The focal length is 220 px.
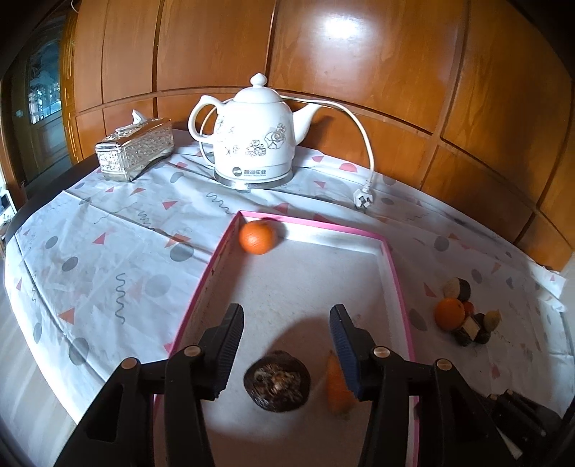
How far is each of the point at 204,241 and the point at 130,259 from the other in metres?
0.100

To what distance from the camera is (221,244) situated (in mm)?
223

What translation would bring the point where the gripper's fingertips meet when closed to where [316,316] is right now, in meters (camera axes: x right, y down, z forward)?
(0.029, 0.028, 0.072)

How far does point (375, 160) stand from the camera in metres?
0.429

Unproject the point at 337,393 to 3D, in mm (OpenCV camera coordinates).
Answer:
(39, 107, 138)

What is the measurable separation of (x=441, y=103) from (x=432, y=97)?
0.022 meters

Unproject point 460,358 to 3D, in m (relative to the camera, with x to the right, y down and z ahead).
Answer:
(0.206, 0.127, 0.175)

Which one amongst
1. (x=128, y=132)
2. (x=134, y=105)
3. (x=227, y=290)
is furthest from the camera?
(x=134, y=105)

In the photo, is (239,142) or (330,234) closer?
(330,234)

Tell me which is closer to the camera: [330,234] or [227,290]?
[227,290]

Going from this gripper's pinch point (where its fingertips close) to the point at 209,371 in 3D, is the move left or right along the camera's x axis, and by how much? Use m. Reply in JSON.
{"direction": "left", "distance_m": 0.028}

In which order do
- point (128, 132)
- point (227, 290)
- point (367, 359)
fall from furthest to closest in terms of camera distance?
point (128, 132)
point (227, 290)
point (367, 359)

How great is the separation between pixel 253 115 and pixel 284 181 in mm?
137

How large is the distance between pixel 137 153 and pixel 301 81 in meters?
0.376

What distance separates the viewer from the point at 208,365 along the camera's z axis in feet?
0.234

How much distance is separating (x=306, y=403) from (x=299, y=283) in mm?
121

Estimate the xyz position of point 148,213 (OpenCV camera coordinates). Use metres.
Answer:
(-0.212, -0.058, 0.292)

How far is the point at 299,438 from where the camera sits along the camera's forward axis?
0.120 m

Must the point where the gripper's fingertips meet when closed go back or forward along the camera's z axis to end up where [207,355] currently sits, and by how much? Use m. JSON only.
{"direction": "back", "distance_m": 0.055}

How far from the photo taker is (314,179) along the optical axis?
415 millimetres

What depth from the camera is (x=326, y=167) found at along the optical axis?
0.428 meters

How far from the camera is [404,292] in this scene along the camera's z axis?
237 millimetres

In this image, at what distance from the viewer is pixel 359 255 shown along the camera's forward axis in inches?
10.56

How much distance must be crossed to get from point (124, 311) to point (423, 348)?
31.2cm

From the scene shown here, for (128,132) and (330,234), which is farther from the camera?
(128,132)

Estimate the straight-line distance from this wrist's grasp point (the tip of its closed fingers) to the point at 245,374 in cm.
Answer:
6.3

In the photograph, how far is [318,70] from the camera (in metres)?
0.338
